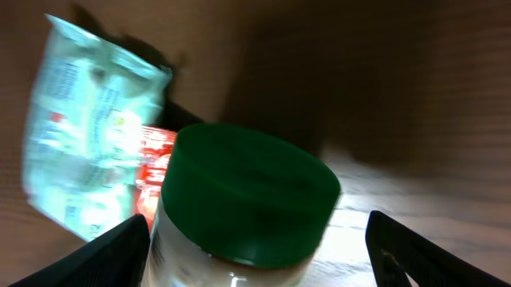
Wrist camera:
Q: Does steering the gripper right carry it away from the green-lidded jar?
A: Yes.
Q: Toward which side of the frame must the packet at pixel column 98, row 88 be moved to get to the green-lidded jar? Say left or right.
A: Right.
Q: Up or down in the image: which way must the green-lidded jar move to reach the packet?
A: Up.
Q: Would 120 millimeters of travel straight ahead put the fingertips further forward than the packet?
A: Yes.
Q: In camera depth, does carrying the packet to the green-lidded jar take it farther from the lens or closer to the lens?
A: Closer.
